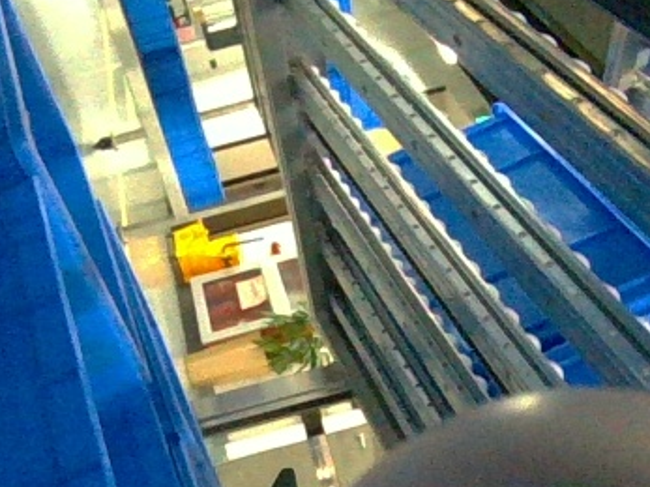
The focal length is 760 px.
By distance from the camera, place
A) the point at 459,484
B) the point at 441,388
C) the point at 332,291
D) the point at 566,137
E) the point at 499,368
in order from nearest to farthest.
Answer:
1. the point at 459,484
2. the point at 566,137
3. the point at 499,368
4. the point at 441,388
5. the point at 332,291

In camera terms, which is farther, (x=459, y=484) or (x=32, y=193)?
(x=32, y=193)

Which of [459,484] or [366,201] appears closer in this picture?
[459,484]

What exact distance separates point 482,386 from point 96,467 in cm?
51.2

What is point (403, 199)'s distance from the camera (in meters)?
0.81

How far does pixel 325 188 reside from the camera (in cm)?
108.4

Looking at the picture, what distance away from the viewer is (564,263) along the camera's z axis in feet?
1.75

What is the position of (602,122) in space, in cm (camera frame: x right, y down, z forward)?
(14.8, -6.4, 41.9)

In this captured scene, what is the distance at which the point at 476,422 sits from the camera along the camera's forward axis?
0.264ft

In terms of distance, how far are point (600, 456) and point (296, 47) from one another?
2.977ft

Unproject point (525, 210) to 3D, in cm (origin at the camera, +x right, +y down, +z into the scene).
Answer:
(15.0, -2.4, 57.9)

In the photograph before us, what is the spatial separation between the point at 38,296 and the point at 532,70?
0.34 meters

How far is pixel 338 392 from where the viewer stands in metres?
1.29

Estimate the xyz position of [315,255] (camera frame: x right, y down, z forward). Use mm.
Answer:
(-17, 21, 1243)

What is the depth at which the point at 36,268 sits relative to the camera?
49.3 cm

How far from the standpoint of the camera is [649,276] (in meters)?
0.97

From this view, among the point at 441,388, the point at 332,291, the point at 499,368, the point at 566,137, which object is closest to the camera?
the point at 566,137

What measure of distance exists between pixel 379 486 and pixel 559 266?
1.562ft

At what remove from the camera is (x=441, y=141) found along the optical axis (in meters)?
0.65

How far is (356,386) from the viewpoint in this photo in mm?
1254

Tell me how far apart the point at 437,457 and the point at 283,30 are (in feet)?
3.02

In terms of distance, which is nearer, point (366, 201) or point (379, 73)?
point (379, 73)
